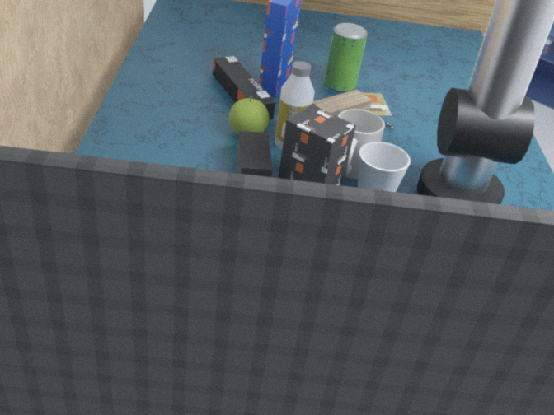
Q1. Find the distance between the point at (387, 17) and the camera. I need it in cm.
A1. 160.4 cm

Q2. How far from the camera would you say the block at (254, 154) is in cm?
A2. 98.3 cm

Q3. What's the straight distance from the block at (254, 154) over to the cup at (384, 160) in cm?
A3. 20.9 cm

